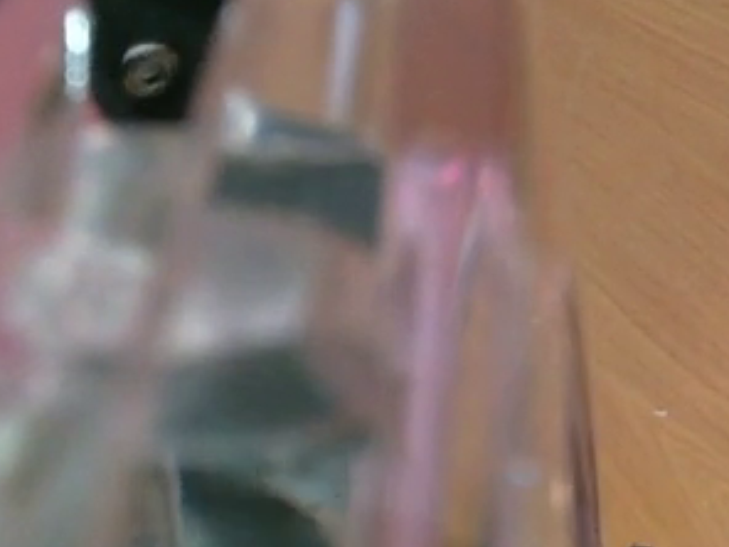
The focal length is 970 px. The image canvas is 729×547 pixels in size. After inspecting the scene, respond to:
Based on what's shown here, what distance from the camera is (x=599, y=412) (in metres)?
0.49

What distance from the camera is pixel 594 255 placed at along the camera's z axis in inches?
20.26

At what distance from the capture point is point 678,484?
0.43m

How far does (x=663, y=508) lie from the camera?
44.0cm

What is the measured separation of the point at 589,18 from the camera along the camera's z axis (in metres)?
0.55

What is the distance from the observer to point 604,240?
50.9 centimetres

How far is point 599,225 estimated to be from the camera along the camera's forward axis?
1.691 feet
